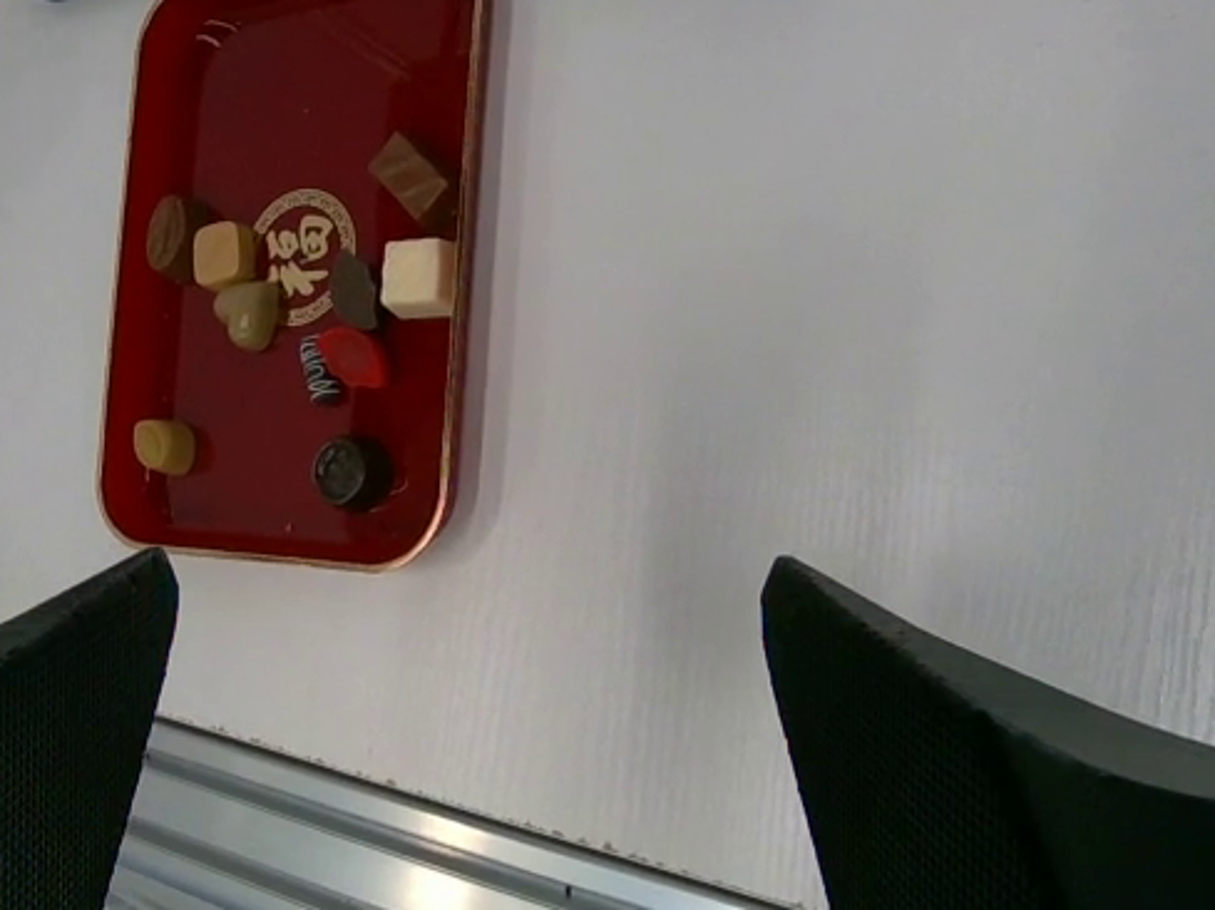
1. Lit by the same flash from equal distance, which of the red tray near x=284, y=68 or the tan cube near x=421, y=267 would block more of the light?
The red tray.
2. If both were moved onto an empty tray, which would take up more of its surface, the red tray near x=284, y=68 or the tan cube near x=421, y=267?
The red tray.
